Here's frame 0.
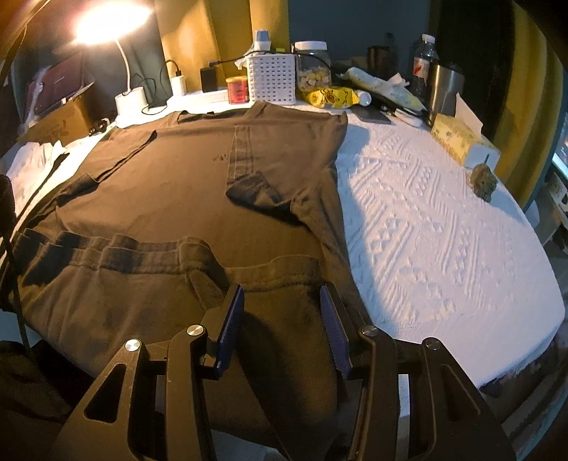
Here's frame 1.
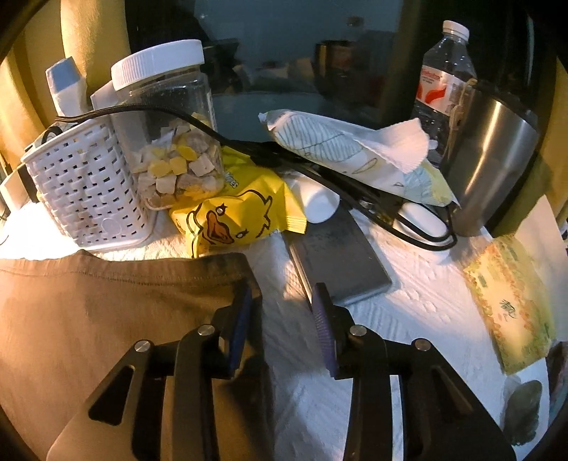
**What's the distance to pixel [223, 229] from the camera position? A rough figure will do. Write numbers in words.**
Fourteen centimetres.

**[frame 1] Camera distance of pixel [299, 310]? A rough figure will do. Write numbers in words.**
Thirteen centimetres.

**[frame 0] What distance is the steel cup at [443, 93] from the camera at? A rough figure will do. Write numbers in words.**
Twenty-nine centimetres.

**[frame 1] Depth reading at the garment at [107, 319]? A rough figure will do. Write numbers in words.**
Eleven centimetres.

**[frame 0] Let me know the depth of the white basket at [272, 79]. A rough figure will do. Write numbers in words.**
Thirty-six centimetres.

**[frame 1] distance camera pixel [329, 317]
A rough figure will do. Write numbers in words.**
Eight centimetres.

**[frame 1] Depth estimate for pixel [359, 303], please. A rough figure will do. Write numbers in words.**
Fourteen centimetres.

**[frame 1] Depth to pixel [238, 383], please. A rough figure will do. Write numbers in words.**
Ten centimetres.

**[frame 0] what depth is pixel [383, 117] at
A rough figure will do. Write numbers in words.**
Thirty-five centimetres.

